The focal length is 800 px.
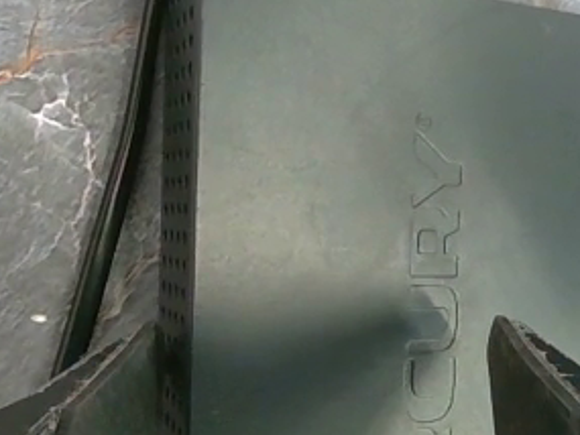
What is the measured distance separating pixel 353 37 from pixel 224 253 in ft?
0.151

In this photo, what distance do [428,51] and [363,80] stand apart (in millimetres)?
15

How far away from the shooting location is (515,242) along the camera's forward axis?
162mm

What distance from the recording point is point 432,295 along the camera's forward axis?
15.4 centimetres

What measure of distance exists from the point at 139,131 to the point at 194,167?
0.026 meters

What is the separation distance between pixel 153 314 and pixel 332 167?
0.156 feet

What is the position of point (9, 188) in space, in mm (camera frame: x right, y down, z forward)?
(-52, -5, 151)

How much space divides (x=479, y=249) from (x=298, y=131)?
45 millimetres

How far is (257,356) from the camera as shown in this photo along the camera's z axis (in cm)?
14.0

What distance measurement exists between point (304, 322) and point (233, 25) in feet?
0.176

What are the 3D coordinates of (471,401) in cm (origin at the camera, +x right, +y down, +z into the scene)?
(3.6, 3.7, 15.8)

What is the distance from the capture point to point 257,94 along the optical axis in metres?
0.140

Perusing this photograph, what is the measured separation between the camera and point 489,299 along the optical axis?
0.523 ft

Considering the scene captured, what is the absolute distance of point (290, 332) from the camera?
14.2 cm

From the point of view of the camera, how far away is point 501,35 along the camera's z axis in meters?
0.159

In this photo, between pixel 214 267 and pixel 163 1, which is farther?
pixel 163 1

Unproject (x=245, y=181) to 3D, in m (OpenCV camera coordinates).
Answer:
(-0.008, -0.006, 0.140)

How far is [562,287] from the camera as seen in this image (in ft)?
0.547

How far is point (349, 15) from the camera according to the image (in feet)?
0.480
